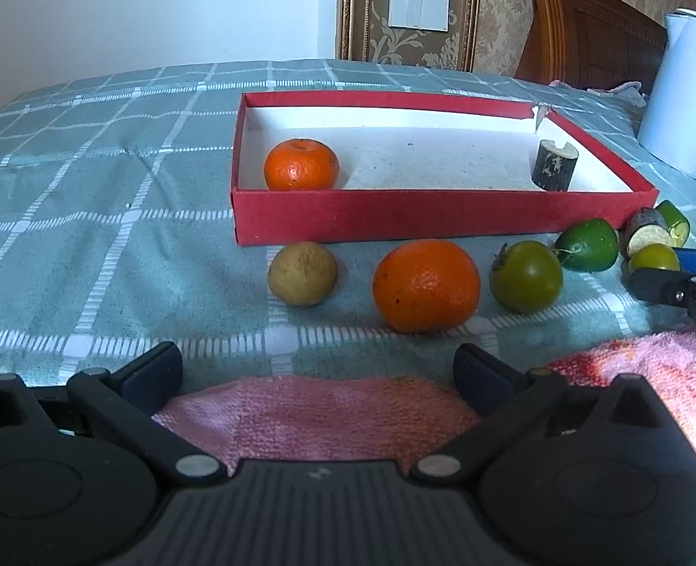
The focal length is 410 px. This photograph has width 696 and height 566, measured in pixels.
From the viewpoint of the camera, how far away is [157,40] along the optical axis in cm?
69.0

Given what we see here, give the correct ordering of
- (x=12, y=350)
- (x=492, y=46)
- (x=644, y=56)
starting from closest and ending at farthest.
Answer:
(x=12, y=350)
(x=492, y=46)
(x=644, y=56)

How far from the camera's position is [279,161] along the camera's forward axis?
22.7 centimetres

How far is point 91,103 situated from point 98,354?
1.449 ft

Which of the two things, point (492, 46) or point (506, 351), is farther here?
point (492, 46)

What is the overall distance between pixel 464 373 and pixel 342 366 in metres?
0.049

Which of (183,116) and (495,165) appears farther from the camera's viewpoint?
(183,116)

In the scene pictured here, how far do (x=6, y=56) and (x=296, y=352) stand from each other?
93.5 cm

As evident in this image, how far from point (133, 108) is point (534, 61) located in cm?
110.1

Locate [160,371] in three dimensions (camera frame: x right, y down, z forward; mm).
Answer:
(-59, 29, 120)

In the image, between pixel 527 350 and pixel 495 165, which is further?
pixel 495 165

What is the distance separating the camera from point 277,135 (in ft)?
1.084

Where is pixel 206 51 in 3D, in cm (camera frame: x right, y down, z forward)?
(-30.2, -50.1, 75.3)

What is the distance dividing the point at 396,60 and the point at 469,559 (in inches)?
39.38

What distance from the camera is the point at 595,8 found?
0.989m

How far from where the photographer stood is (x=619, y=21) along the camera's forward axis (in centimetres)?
107.2

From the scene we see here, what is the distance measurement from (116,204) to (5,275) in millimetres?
90

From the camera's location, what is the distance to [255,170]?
27.6 centimetres

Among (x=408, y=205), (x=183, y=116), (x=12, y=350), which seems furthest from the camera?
(x=183, y=116)

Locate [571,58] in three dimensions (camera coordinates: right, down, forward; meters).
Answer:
(0.706, -0.664, 0.991)

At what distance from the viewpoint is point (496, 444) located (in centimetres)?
7.0

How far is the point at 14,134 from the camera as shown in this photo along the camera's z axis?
0.338 m

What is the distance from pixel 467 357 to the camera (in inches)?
5.15
